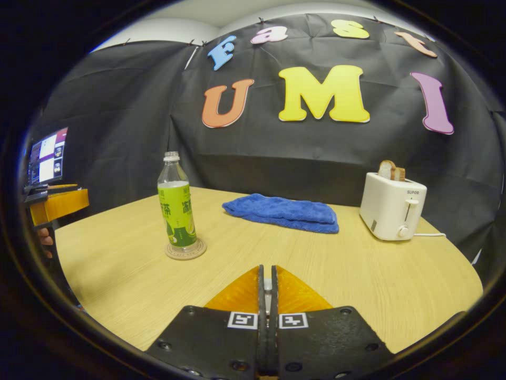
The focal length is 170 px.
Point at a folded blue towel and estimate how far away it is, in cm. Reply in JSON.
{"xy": [282, 211], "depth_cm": 50.1}
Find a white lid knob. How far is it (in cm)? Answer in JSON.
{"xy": [267, 285], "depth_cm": 11.0}
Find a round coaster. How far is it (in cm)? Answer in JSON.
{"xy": [186, 255], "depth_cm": 27.6}
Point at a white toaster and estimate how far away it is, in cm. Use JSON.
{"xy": [393, 206], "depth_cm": 31.2}
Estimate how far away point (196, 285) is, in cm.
20.7
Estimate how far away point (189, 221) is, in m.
0.296
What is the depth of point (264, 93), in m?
0.624
